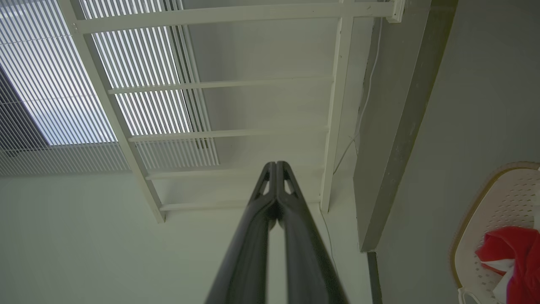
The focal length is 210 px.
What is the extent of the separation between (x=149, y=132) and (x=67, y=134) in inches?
21.93

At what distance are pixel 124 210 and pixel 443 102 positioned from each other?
1.435 metres

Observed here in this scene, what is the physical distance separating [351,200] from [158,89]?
980 mm

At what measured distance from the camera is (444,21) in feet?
1.600

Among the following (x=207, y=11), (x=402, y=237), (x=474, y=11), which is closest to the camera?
(x=474, y=11)

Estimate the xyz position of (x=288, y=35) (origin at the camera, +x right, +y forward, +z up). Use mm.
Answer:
(78, 838, 470)

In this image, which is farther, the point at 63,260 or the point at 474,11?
the point at 63,260

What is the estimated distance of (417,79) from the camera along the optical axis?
22.18 inches

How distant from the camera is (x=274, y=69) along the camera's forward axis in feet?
2.980

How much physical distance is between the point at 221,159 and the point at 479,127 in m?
0.993

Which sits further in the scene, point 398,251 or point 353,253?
point 353,253

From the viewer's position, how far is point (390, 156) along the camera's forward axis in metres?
0.697

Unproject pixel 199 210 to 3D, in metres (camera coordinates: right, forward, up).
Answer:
(-0.366, 1.074, -0.313)

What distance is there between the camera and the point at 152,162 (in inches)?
42.85

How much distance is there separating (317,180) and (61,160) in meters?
1.483

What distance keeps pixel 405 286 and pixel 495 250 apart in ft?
1.739

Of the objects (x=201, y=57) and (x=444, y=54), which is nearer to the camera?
(x=444, y=54)

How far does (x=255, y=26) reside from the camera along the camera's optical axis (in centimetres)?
81.9

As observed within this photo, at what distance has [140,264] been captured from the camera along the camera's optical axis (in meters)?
0.987

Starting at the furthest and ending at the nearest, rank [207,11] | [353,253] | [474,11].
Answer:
[353,253], [207,11], [474,11]

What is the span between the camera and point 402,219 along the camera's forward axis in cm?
75.4

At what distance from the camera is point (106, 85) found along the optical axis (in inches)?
27.62

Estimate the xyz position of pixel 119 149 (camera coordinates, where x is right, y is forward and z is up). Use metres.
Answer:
(-0.844, 1.141, 0.004)
